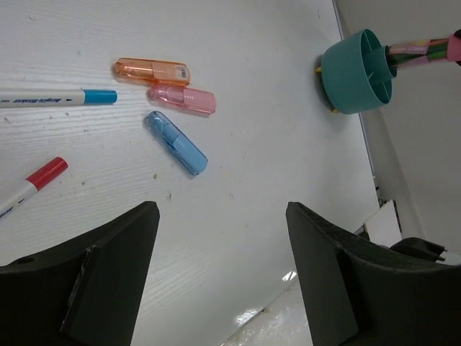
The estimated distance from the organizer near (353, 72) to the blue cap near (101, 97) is 43 cm.
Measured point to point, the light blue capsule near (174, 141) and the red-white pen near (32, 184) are 13 cm apart.
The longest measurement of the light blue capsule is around 9 cm.
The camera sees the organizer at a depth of 50 cm.
